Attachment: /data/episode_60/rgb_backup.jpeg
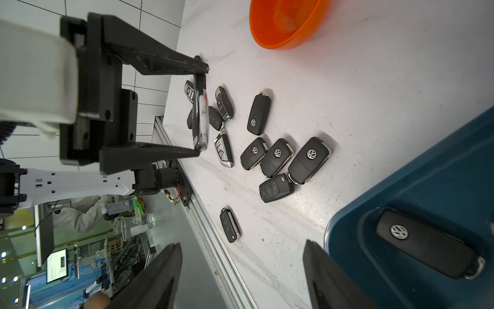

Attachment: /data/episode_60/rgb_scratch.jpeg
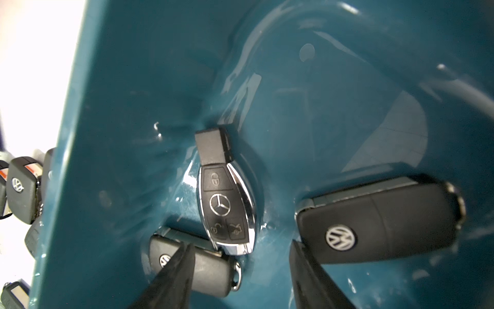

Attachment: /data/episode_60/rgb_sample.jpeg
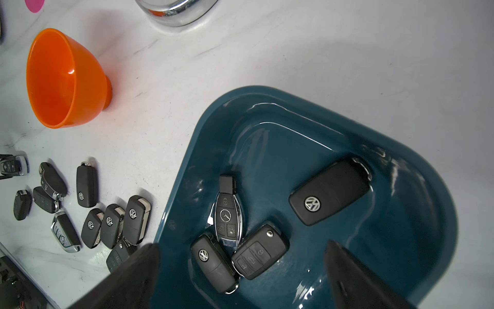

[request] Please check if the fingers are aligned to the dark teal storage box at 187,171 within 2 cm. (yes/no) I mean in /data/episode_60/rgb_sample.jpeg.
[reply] no
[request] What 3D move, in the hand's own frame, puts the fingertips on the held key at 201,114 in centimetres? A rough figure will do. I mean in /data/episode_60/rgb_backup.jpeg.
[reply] left by 4 cm / up by 5 cm / forward by 10 cm
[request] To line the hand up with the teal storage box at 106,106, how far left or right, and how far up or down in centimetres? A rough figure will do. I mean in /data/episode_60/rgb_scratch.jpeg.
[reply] left by 4 cm / up by 8 cm
